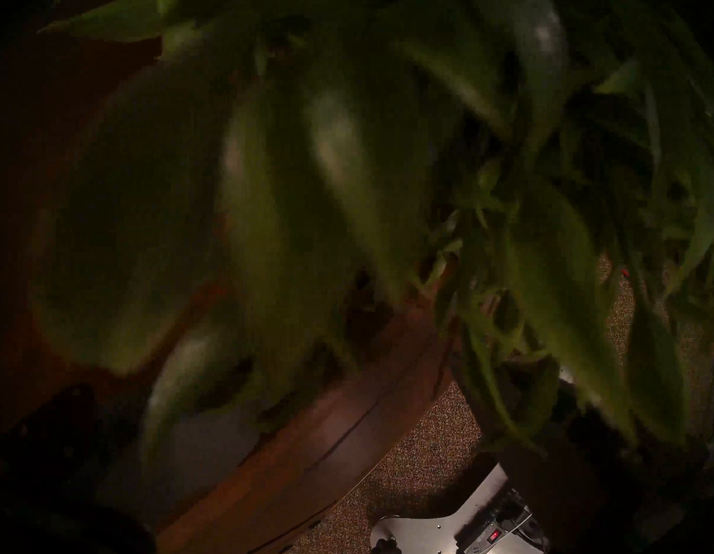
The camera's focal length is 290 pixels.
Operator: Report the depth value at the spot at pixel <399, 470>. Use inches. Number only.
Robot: 27.8
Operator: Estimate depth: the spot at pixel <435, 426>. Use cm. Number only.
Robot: 74.4
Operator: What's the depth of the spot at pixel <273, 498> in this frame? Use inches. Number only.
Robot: 5.6
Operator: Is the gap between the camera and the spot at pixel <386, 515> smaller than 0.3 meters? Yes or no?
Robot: No
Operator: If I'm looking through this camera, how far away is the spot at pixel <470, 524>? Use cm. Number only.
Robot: 54.5
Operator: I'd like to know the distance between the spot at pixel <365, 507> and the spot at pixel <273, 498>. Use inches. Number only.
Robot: 28.2
